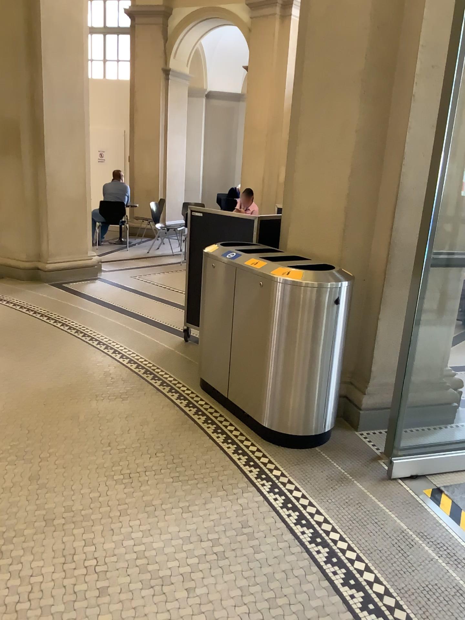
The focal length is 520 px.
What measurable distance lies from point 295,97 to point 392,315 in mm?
1516

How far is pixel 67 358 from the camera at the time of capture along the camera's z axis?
4.03 meters

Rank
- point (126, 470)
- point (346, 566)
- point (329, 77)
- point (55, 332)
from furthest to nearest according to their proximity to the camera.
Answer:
1. point (55, 332)
2. point (329, 77)
3. point (126, 470)
4. point (346, 566)

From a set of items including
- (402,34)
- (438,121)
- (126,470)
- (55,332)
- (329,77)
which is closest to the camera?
(438,121)

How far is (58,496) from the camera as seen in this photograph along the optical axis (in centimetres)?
240

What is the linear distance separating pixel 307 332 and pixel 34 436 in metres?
1.63

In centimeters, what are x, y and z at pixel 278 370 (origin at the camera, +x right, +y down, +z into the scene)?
(25, 34, 284)

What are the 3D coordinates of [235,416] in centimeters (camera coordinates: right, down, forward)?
(1, 68, 323)

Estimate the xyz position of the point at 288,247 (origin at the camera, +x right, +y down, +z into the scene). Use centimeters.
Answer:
(38, -42, 356)

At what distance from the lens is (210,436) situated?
301 centimetres

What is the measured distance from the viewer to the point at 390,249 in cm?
301

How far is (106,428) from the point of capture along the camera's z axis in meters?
3.02

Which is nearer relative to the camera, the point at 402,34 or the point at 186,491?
the point at 186,491

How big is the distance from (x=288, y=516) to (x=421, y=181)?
5.66ft

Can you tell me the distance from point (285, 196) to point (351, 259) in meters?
0.71

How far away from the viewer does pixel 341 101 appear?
3.06 metres

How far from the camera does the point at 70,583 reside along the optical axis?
6.32 feet

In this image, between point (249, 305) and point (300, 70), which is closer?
point (249, 305)

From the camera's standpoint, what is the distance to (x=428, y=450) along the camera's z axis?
9.64 ft

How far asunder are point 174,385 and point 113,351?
0.83m

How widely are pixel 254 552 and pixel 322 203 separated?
2091 mm

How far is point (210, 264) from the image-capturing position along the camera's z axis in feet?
10.8

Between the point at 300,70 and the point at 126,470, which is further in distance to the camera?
the point at 300,70
